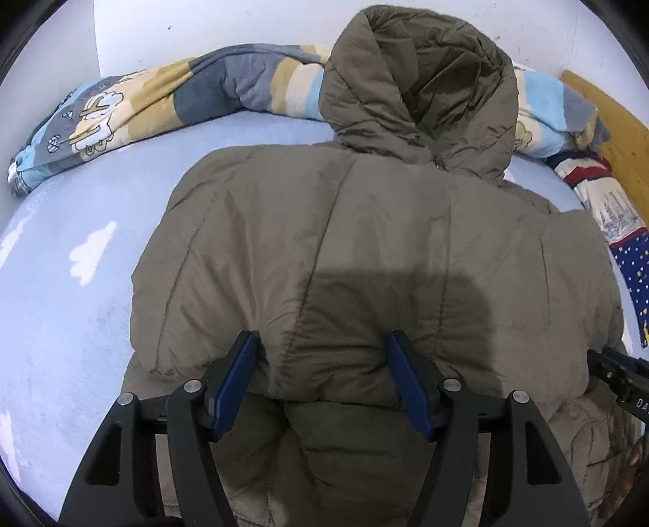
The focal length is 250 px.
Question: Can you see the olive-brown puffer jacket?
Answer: yes

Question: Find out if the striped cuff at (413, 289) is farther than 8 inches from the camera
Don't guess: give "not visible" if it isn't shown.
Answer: not visible

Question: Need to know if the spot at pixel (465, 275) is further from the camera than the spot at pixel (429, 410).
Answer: yes

